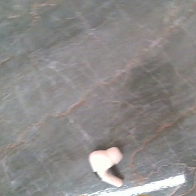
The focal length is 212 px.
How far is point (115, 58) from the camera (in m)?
0.140
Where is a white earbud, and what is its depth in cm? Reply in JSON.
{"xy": [107, 164], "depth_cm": 14.5}
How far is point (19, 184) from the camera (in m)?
0.176
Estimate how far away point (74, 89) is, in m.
0.150
